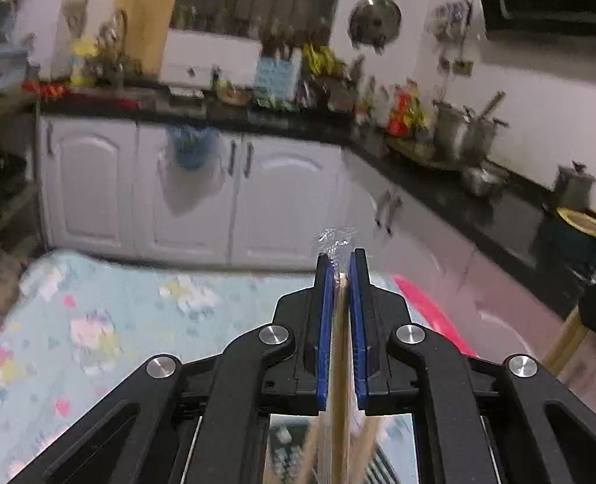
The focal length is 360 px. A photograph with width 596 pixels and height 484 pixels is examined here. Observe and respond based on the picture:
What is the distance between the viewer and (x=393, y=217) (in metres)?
1.071

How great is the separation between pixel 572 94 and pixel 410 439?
47.10 inches

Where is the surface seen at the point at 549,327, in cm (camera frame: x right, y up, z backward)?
(44.0, -17.5, -52.1)

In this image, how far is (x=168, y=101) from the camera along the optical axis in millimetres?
1349

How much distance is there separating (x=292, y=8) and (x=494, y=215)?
1554 millimetres

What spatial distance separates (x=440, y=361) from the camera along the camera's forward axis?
0.072 meters

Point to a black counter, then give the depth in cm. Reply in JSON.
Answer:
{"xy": [482, 206], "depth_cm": 83.9}

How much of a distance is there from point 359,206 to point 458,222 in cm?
56.1

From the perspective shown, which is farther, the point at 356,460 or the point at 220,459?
the point at 356,460

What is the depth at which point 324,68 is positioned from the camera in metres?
1.665

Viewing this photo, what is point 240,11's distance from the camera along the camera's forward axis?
63.17 inches

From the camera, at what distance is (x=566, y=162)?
959mm

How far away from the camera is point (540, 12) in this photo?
2.793 ft

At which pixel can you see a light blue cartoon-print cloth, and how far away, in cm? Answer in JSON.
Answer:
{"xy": [103, 335], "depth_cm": 48.8}

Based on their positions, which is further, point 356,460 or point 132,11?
point 132,11

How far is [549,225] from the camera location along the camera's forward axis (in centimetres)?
78.5

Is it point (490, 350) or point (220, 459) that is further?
point (490, 350)

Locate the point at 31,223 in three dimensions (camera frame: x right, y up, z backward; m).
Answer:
(-1.118, 0.021, -1.202)

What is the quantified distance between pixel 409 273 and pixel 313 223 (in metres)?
0.641
